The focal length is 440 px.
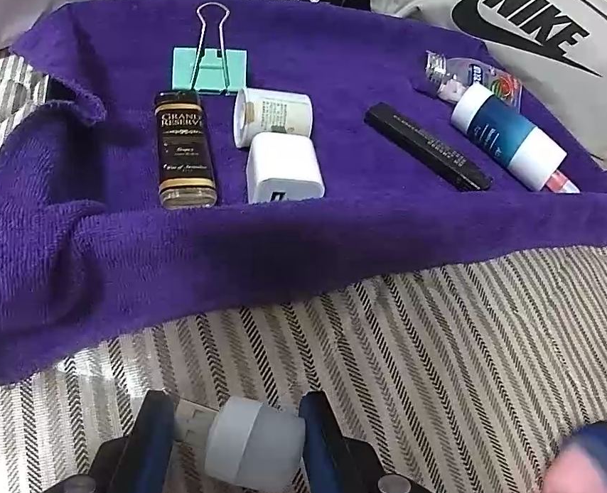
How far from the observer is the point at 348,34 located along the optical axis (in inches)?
11.98

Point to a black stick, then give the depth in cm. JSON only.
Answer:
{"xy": [426, 145], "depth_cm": 23.1}

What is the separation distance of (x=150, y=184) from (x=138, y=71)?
0.100 metres

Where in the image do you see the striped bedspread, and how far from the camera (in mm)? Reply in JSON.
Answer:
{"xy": [313, 368], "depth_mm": 146}

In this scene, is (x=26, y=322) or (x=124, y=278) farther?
(x=124, y=278)

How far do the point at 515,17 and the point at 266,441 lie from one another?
1.267 feet

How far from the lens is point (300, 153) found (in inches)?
6.61

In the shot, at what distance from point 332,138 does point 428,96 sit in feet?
0.395

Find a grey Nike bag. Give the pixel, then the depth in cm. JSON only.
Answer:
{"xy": [540, 27], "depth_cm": 30.9}

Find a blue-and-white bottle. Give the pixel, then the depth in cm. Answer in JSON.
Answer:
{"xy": [505, 133], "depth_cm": 24.6}

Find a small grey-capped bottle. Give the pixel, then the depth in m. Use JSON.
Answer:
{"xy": [256, 442], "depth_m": 0.098}

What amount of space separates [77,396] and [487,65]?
0.324m

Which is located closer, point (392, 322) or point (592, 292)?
point (392, 322)

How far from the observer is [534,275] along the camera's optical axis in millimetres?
211

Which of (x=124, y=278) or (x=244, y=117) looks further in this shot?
(x=244, y=117)

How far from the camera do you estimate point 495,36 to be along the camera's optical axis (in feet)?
1.086

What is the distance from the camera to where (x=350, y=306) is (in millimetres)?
167

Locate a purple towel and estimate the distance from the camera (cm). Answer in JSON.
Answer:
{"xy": [313, 247], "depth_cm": 14.6}

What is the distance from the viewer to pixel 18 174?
4.59 inches

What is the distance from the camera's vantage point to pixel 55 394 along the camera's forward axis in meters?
0.115

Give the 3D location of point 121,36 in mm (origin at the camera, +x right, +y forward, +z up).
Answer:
(-107, 233, 134)

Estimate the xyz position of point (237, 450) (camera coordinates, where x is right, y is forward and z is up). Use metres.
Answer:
(-0.015, 0.097, -0.050)

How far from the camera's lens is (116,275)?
12.4 centimetres
